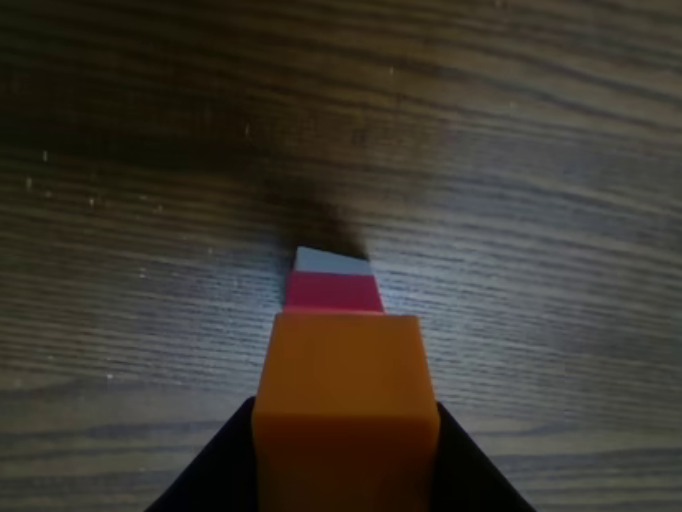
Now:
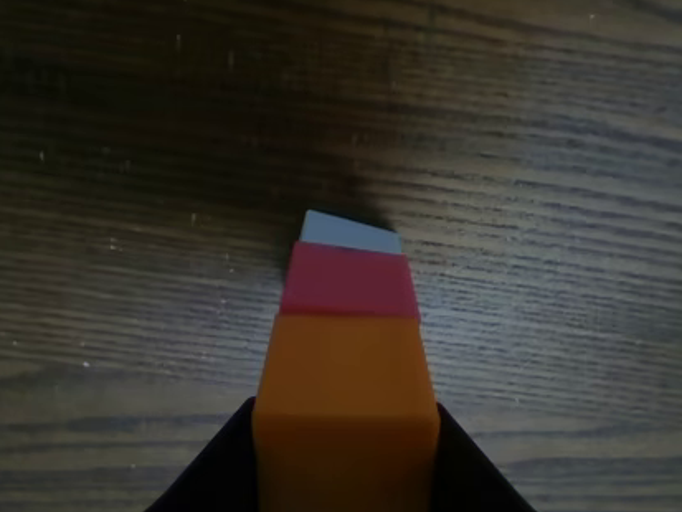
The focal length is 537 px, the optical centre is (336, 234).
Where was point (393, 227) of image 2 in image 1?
[368, 259]
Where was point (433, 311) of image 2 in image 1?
hidden
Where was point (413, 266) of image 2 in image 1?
[383, 291]
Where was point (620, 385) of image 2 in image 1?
[550, 390]
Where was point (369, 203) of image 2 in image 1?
[348, 241]
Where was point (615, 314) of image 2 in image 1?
[542, 331]
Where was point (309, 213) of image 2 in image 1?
[300, 249]
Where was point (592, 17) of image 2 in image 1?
[512, 105]
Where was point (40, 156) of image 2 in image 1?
[90, 200]
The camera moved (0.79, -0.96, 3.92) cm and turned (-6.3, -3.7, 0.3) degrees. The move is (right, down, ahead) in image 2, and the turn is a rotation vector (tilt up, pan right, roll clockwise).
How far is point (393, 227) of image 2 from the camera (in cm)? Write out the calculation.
Match in image 1: (368, 259)
Lens distortion: small
Corrected for the turn = (368, 259) rotated by (6.3, 3.7, -0.3) degrees = (403, 200)
Shift in y = 200 − 227 = -27 px
Pixels from centre = 200 − 234 = -34 px
Depth = (focal length × move down − pixels from centre × move ahead) ÷ shift = (537 × (-0.96) − (-34) × 3.92) ÷ (-27) = (-515.52 − (-133.28)) ÷ (-27) = -382.24 ÷ (-27) = 14.2 cm
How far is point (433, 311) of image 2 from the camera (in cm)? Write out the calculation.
Match in image 1: hidden, so can't triangulate
Depth ≈ 15.5 cm
